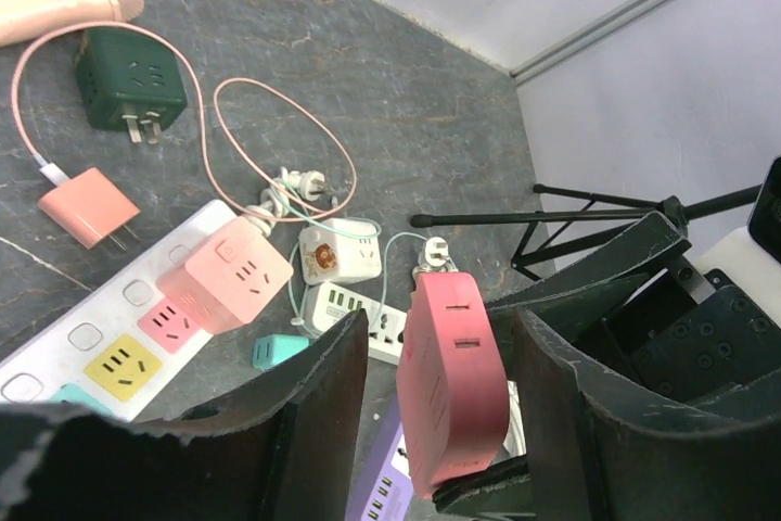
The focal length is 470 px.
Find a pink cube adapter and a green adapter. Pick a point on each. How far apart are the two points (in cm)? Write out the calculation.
Pink cube adapter: pixel (228, 274), depth ≈ 32.5 cm
Green adapter: pixel (130, 81), depth ≈ 33.7 cm
Offset across the image ≈ 15.9 cm
Depth offset = 33.7 - 32.5 = 1.2 cm
Total distance = √(offset across the image² + depth offset²) = √(15.9² + 1.2²) = 15.9 cm
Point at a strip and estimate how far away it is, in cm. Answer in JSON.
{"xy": [45, 364], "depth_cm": 28.6}
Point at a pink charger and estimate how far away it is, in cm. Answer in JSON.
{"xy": [88, 206], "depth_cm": 32.6}
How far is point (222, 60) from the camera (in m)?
0.46
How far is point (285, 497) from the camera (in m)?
0.07
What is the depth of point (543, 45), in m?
0.89
